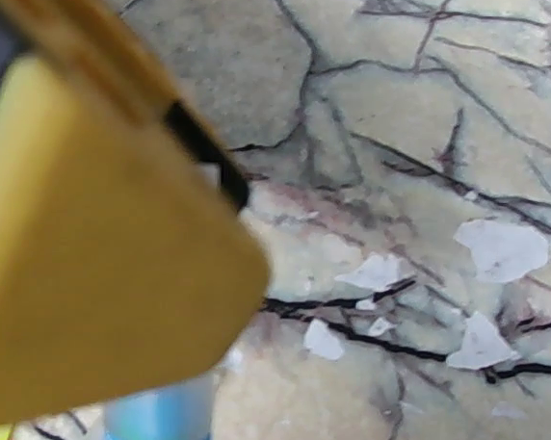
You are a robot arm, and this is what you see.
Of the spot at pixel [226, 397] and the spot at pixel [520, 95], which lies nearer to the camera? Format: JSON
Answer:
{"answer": "spot at pixel [226, 397]"}
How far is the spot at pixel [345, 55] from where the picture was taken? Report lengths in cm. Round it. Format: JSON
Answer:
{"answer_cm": 27}
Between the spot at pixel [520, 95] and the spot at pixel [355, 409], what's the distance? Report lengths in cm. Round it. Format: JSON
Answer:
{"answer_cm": 14}
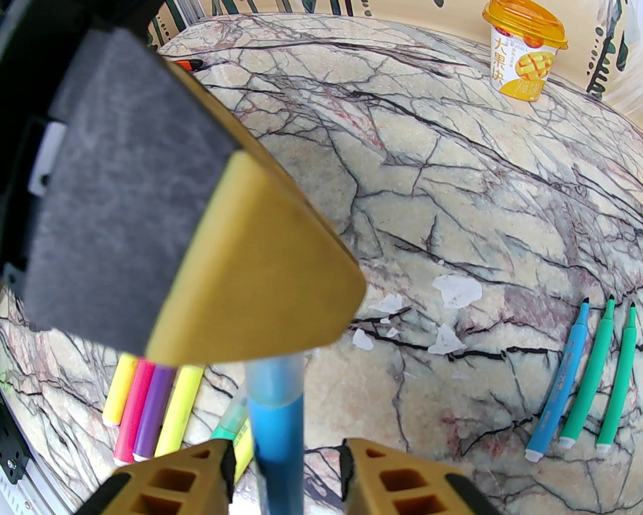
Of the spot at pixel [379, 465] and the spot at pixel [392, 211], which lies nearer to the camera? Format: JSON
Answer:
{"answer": "spot at pixel [379, 465]"}
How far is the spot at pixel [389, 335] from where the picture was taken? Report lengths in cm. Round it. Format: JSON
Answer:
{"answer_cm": 21}
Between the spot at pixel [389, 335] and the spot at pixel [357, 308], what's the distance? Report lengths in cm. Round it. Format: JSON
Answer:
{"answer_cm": 15}
